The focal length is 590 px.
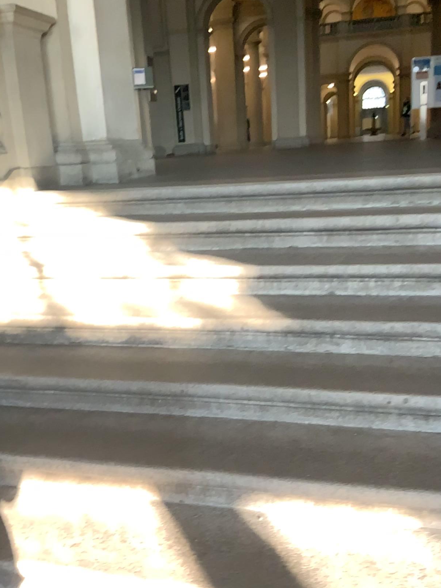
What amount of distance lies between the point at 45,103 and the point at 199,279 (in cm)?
186

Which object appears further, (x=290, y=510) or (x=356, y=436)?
(x=356, y=436)

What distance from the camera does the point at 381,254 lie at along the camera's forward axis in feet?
8.20

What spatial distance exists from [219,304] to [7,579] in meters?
1.22

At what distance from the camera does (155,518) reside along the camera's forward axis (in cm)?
177

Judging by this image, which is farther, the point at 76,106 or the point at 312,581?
the point at 76,106

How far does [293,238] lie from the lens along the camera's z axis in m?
2.71

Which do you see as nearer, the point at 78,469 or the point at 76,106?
the point at 78,469

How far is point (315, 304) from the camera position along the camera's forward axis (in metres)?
2.33

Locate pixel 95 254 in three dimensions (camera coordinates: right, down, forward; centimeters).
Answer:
(-61, -19, 283)

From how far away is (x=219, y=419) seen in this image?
6.71ft

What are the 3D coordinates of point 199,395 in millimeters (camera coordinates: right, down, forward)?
(-73, 356, 2080)

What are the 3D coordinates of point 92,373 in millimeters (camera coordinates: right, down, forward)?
(-488, 301, 2247)

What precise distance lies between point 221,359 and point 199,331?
18cm

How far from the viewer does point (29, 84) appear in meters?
3.39

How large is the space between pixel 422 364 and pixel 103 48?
2.95 m

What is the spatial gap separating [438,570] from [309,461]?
433mm

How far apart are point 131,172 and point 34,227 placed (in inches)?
42.0

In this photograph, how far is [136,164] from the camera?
4.04m

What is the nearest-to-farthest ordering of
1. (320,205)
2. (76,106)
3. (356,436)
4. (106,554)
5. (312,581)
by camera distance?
1. (312,581)
2. (106,554)
3. (356,436)
4. (320,205)
5. (76,106)

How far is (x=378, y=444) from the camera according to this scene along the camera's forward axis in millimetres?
1854

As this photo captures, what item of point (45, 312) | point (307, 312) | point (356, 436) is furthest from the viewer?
point (45, 312)

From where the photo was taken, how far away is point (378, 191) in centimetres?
280
